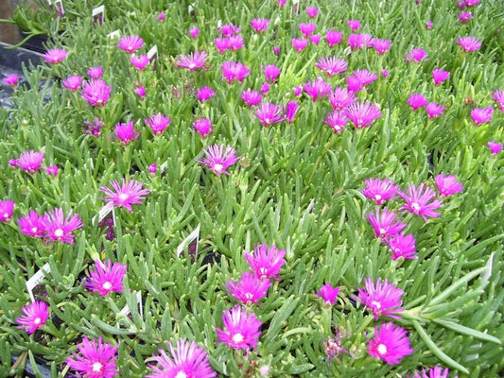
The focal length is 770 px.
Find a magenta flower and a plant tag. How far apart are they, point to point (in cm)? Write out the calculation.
Magenta flower: at (125, 194), depth ≈ 81.1 cm
Plant tag: at (37, 279), depth ≈ 77.1 cm
Offset in the image plane ≈ 11.9 cm
Depth offset = 81.1 − 77.1 = 4.0 cm
Total distance = √(offset in the image plane² + depth offset²) = √(11.9² + 4.0²) = 12.6 cm
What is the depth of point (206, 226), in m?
0.851
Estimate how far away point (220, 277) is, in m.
0.780
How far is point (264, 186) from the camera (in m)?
0.910
